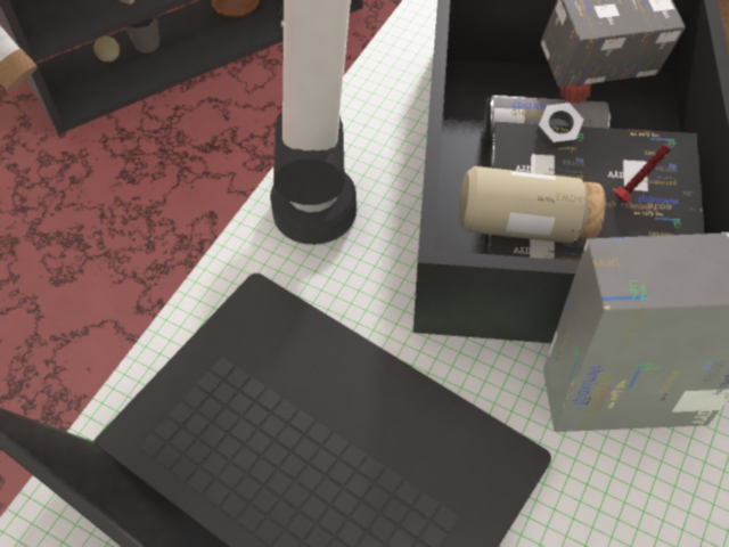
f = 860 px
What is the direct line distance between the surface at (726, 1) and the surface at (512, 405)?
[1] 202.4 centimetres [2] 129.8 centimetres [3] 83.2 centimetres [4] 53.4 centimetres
3
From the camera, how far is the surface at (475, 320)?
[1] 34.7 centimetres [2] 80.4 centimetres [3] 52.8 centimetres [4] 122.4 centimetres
2
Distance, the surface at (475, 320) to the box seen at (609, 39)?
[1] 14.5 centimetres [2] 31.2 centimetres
2
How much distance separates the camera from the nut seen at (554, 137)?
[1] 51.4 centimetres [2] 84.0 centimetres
2
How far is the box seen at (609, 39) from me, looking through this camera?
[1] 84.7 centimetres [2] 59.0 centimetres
1
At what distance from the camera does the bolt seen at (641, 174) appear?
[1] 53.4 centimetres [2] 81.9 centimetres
2
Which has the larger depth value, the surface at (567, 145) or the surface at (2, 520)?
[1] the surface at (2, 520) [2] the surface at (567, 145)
2
